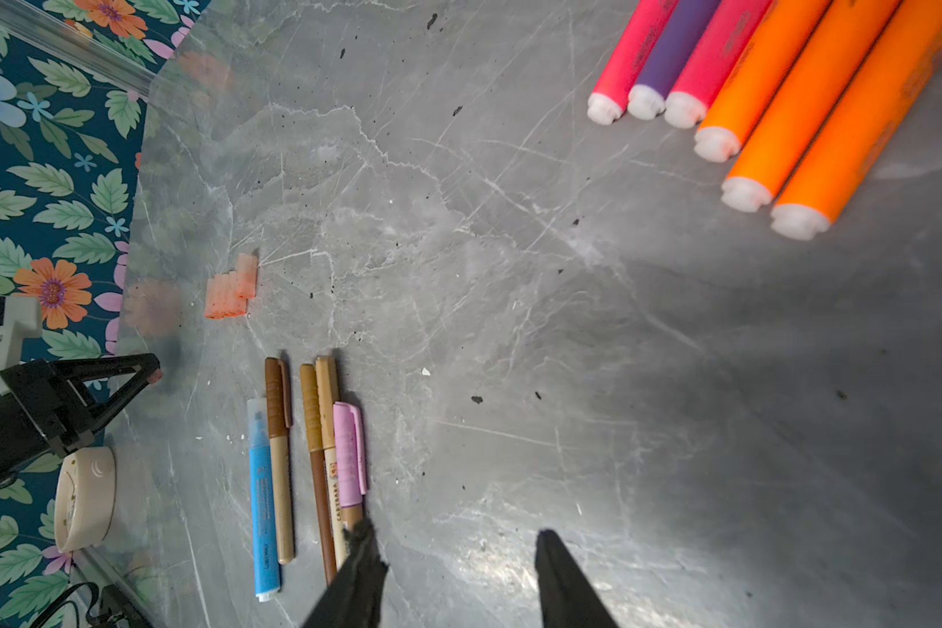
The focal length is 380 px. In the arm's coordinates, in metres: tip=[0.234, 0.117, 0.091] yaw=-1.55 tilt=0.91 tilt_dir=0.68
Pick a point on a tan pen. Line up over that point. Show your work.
Tan pen: pixel (279, 397)
Where the gripper would land: (573, 500)
Offset right in the image ≈ -0.217 m
Offset up in the image ≈ 0.045 m
Image right, in the arm's axes = (cos(yaw), sin(yaw)) = (cos(-1.55), sin(-1.55)) = (0.021, -1.000)
Image up, in the arm's axes = (-sin(yaw), cos(yaw)) = (1.000, 0.021)
Move = offset right · image right + offset up · image up = -0.217 · (0.021, -1.000) + 0.045 · (1.000, 0.021) = (0.040, 0.218) m
New position = tip + move = (0.234, 0.117) + (0.040, 0.218) = (0.274, 0.335) m
Length of the move = √(0.040² + 0.218²) = 0.222 m
Lined up before moving (within 0.02 m)? 0.222 ≥ 0.02, so no
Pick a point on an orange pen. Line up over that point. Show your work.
Orange pen: pixel (800, 122)
Where the gripper would land: (573, 500)
Offset right in the image ≈ 0.084 m
Offset up in the image ≈ 0.115 m
Image right, in the arm's axes = (cos(yaw), sin(yaw)) = (cos(-1.55), sin(-1.55)) = (0.021, -1.000)
Image up, in the arm's axes = (-sin(yaw), cos(yaw)) = (1.000, 0.021)
Move = offset right · image right + offset up · image up = 0.084 · (0.021, -1.000) + 0.115 · (1.000, 0.021) = (0.117, -0.082) m
New position = tip + move = (0.234, 0.117) + (0.117, -0.082) = (0.351, 0.035) m
Length of the move = √(0.117² + (-0.082)²) = 0.143 m
Lined up before moving (within 0.02 m)? 0.143 ≥ 0.02, so no
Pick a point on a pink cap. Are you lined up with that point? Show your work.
Pink cap: pixel (347, 414)
Where the gripper would land: (573, 500)
Offset right in the image ≈ -0.135 m
Offset up in the image ≈ 0.033 m
Image right, in the arm's axes = (cos(yaw), sin(yaw)) = (cos(-1.55), sin(-1.55)) = (0.021, -1.000)
Image up, in the arm's axes = (-sin(yaw), cos(yaw)) = (1.000, 0.021)
Move = offset right · image right + offset up · image up = -0.135 · (0.021, -1.000) + 0.033 · (1.000, 0.021) = (0.030, 0.136) m
New position = tip + move = (0.234, 0.117) + (0.030, 0.136) = (0.264, 0.253) m
Length of the move = √(0.030² + 0.136²) = 0.139 m
Lined up (within 0.02 m)? 0.139 ≥ 0.02, so no
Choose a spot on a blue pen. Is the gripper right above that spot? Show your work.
Blue pen: pixel (267, 571)
Where the gripper would land: (573, 500)
Offset right in the image ≈ -0.216 m
Offset up in the image ≈ -0.068 m
Image right, in the arm's axes = (cos(yaw), sin(yaw)) = (cos(-1.55), sin(-1.55)) = (0.021, -1.000)
Image up, in the arm's axes = (-sin(yaw), cos(yaw)) = (1.000, 0.021)
Move = offset right · image right + offset up · image up = -0.216 · (0.021, -1.000) + (-0.068) · (1.000, 0.021) = (-0.073, 0.215) m
New position = tip + move = (0.234, 0.117) + (-0.073, 0.215) = (0.161, 0.332) m
Length of the move = √((-0.073)² + 0.215²) = 0.227 m
Lined up (within 0.02 m)? 0.227 ≥ 0.02, so no
